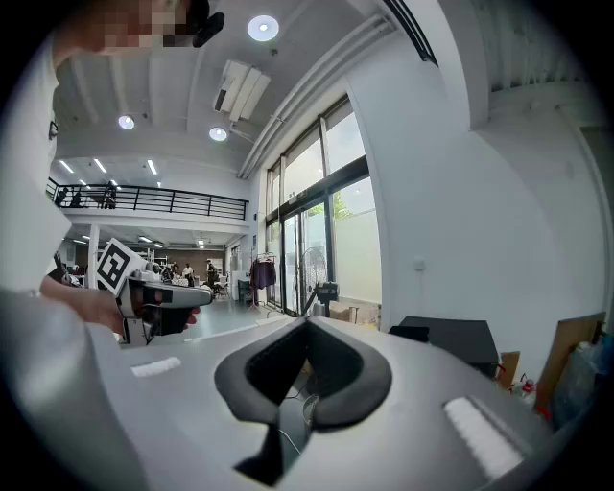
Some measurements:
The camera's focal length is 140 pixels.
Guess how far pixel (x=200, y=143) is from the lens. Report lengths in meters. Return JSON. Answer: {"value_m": 3.89}
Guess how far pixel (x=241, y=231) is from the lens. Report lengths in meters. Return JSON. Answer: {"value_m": 4.76}
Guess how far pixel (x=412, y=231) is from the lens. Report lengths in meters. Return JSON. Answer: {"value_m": 1.15}
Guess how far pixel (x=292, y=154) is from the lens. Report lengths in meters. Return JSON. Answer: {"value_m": 3.58}
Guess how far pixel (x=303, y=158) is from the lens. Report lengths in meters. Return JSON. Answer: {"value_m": 3.12}
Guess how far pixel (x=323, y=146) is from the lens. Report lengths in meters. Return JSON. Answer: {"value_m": 2.48}
